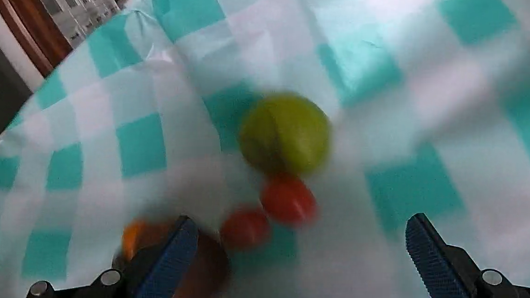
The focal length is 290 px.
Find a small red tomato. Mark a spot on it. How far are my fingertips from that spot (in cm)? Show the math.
Where the fingertips would meet: pixel (304, 221), depth ~ 12.9 cm
Small red tomato: pixel (287, 199), depth ~ 18.4 cm
Forward = object depth - fingertip depth = 18.4 - 12.9 = 5.5 cm
Right of the fingertips ~ -1.1 cm
Down from the fingertips ~ 0.1 cm
Straight-line distance = sqrt(forward**2 + right**2 + down**2) = sqrt(5.5**2 + (-1.1)**2 + 0.1**2) = 5.6 cm
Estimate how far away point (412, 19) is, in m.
0.21
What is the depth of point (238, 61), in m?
0.23
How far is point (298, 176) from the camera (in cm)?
19.6
